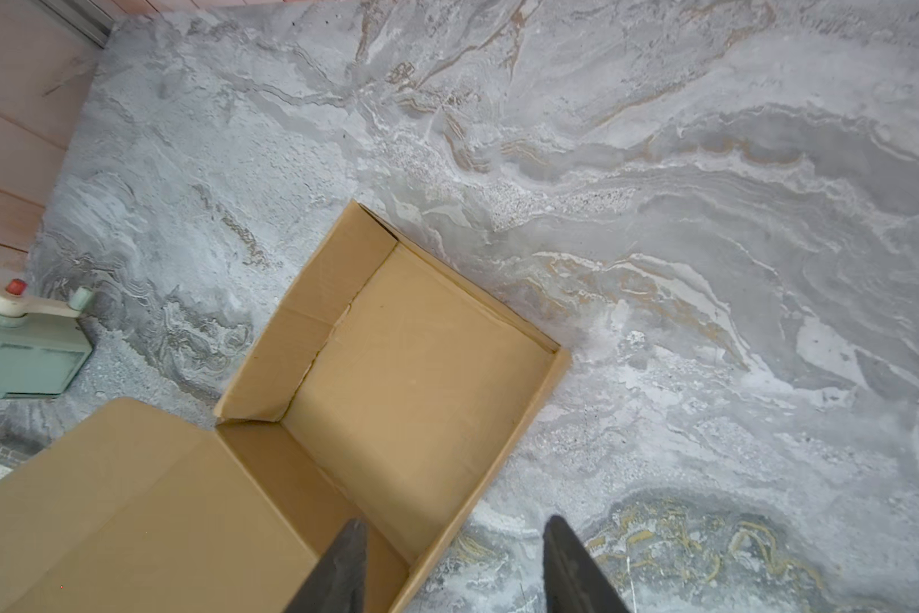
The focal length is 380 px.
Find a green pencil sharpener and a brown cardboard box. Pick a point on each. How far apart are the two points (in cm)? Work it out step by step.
Green pencil sharpener: at (11, 342), depth: about 29.7 cm
Brown cardboard box: at (140, 551), depth: about 19.8 cm
Offset across the image: about 20.6 cm
Depth offset = 29.7 - 19.8 = 9.9 cm
Straight-line distance = sqrt(offset across the image^2 + depth offset^2) = sqrt(20.6^2 + 9.9^2) = 22.9 cm
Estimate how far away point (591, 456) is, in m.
0.215
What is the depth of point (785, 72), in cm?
22.1
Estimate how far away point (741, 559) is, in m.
0.188
